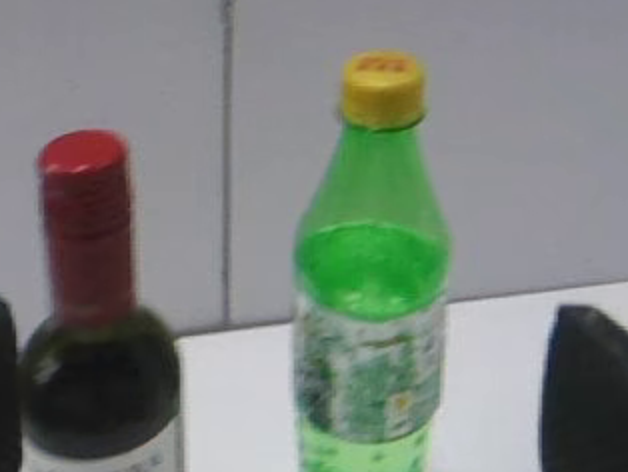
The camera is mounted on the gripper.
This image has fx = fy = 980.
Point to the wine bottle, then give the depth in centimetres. (101, 407), 32.0 centimeters
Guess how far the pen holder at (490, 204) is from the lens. I don't see the pen holder anywhere in the frame.
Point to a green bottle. (371, 347)
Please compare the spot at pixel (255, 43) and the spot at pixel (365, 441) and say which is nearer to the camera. the spot at pixel (365, 441)
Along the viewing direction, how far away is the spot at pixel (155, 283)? 57.5 centimeters
